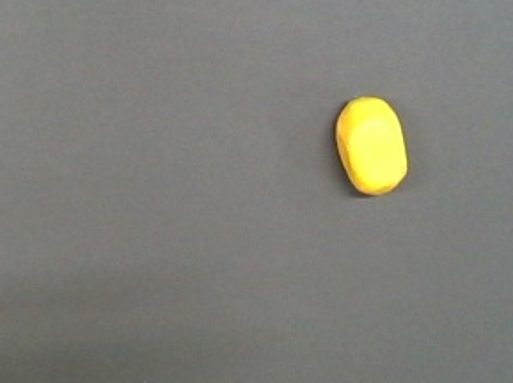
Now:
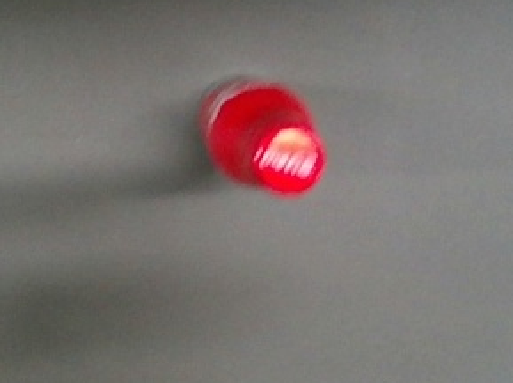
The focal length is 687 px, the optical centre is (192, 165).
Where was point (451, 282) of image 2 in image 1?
out of view
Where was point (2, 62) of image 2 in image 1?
out of view
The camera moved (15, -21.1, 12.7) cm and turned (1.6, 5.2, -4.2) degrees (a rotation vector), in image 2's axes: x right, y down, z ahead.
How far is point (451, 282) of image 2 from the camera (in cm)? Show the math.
Same point in image 1: out of view, so can't triangulate
Depth ≈ 46.5 cm
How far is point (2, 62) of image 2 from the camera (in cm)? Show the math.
Same point in image 1: out of view, so can't triangulate
Depth ≈ 42.3 cm
